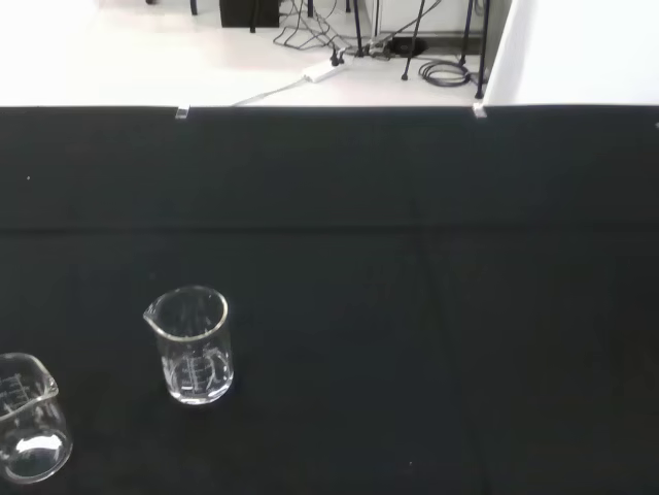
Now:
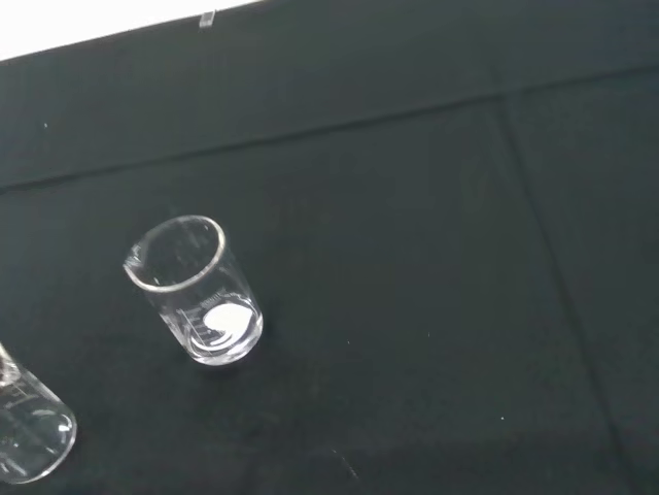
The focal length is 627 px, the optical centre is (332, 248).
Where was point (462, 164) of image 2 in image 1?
[390, 275]
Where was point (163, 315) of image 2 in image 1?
[165, 358]
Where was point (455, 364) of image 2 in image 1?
[379, 424]
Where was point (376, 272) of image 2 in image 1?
[323, 348]
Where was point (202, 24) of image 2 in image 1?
[177, 116]
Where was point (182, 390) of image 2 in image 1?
[164, 422]
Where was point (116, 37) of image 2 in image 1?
[96, 110]
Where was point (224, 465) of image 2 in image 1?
[201, 483]
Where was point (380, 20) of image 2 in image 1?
[330, 147]
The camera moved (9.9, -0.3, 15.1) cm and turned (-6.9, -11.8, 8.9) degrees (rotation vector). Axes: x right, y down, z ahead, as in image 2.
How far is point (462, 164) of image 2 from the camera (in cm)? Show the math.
In image 1: (390, 275)
Lens distortion: small
Corrected for the turn = (390, 275) rotated by (6.9, 11.8, -8.9) degrees = (522, 179)
Disparity in x = 522 - 462 = 60 px
Pixels from centre = 522 - 332 = 190 px
Depth = (focal length * move right - pixels from centre * move ahead) / disparity = (627 * 9.9 - 190 * 15.1) / 60 = (6207.3 - 2869) / 60 = 3338.3 / 60 = 55.6 cm
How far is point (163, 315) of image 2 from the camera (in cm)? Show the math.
In image 1: (165, 358)
Lens distortion: small
Corrected for the turn = (165, 358) rotated by (6.9, 11.8, -8.9) degrees = (311, 293)
Disparity in x = 311 - 163 = 148 px
Pixels from centre = 311 - 332 = -21 px
Depth = (focal length * move right - pixels from centre * move ahead) / disparity = (627 * 9.9 - (-21) * 15.1) / 148 = (6207.3 - (-317.1)) / 148 = 6524.4 / 148 = 44.1 cm
